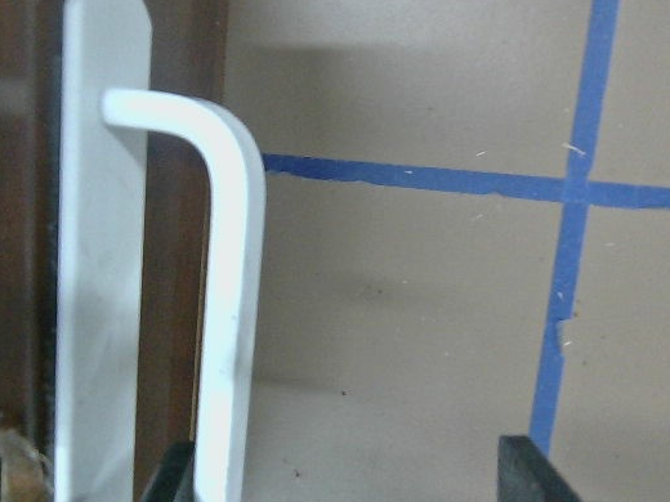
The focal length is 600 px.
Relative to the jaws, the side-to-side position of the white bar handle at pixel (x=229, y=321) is 2.7 cm to the left.
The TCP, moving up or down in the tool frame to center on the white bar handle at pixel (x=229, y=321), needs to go 4.7 cm up.
